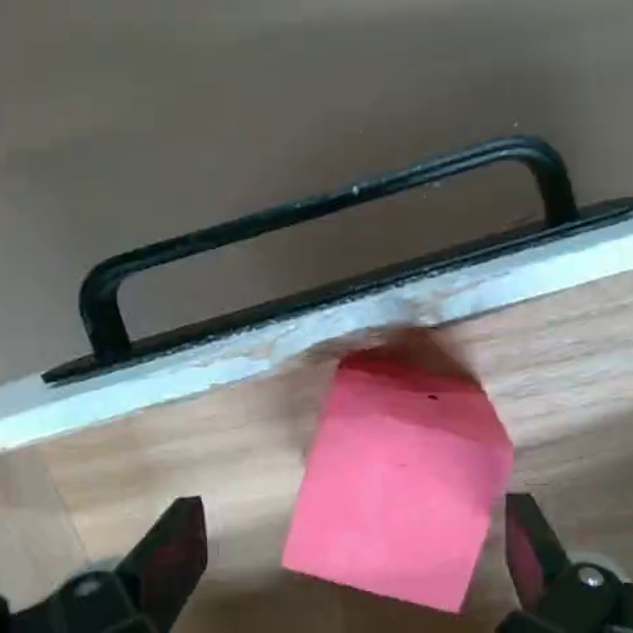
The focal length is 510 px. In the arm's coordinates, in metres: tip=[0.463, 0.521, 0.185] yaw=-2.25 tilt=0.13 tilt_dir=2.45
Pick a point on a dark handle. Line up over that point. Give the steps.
Dark handle: at (318, 207)
Spot straight below the gripper: (360, 497)
Offset right in the image ≈ -0.014 m
Offset up in the image ≈ 0.087 m
Image right, in the arm's axes = (cos(yaw), sin(yaw)) = (cos(-2.25), sin(-2.25)) = (-0.628, -0.778)
Image up, in the arm's axes = (-sin(yaw), cos(yaw)) = (0.778, -0.628)
Move = offset right × image right + offset up × image up = -0.014 × (-0.628, -0.778) + 0.087 × (0.778, -0.628) = (0.076, -0.044) m
Goal = tip + move = (0.463, 0.521) + (0.076, -0.044) = (0.539, 0.477) m
Distance to move = √(0.076² + (-0.044)²) = 0.088 m
Lined up before the move (within 0.02 m)? 0.088 ≥ 0.02, so no
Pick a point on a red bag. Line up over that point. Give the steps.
Red bag: at (400, 495)
Spot straight below the gripper: (360, 497)
Offset right in the image ≈ 0.012 m
Offset up in the image ≈ 0.003 m
Image right, in the arm's axes = (cos(yaw), sin(yaw)) = (cos(-2.25), sin(-2.25)) = (-0.628, -0.778)
Image up, in the arm's axes = (-sin(yaw), cos(yaw)) = (0.778, -0.628)
Move = offset right × image right + offset up × image up = 0.012 × (-0.628, -0.778) + 0.003 × (0.778, -0.628) = (-0.005, -0.011) m
Goal = tip + move = (0.463, 0.521) + (-0.005, -0.011) = (0.458, 0.510) m
Distance to move = √((-0.005)² + (-0.011)²) = 0.012 m
Lined up before the move (within 0.02 m)? 0.012 < 0.02, so yes
